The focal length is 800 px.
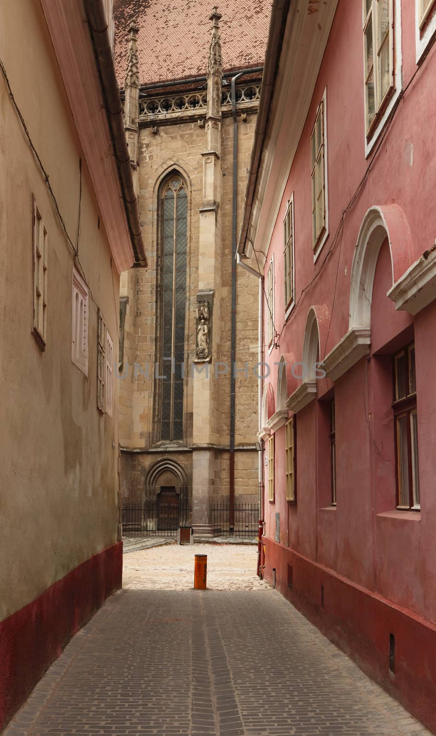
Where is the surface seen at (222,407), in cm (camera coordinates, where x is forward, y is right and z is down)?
(3108, 16, 154)

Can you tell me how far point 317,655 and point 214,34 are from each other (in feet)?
97.0

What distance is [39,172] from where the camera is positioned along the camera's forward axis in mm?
6688

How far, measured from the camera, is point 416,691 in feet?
17.0

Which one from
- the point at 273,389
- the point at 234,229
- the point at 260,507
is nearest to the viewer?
the point at 273,389

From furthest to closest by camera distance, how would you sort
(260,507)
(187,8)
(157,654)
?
(187,8) > (260,507) > (157,654)

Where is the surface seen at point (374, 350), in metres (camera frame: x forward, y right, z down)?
(6.82, 1.34, -0.15)

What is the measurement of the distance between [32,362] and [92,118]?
154 inches

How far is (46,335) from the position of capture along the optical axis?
23.0 ft

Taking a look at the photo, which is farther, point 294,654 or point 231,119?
point 231,119

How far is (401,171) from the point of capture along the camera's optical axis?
232 inches

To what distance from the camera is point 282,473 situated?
13820 millimetres

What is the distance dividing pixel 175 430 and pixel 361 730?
26.9 metres

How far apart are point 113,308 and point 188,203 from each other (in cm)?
2026

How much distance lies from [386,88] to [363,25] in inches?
52.1

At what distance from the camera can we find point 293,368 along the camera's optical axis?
1212 centimetres

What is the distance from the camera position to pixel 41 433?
6766mm

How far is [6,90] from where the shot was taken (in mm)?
5398

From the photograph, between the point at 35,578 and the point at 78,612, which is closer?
the point at 35,578

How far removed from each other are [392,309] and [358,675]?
10.1ft

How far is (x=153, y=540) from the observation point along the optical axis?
27938 millimetres

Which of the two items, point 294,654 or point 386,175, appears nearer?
point 386,175

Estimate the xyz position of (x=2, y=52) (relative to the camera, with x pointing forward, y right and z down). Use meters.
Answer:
(5.35, -1.44, -2.12)
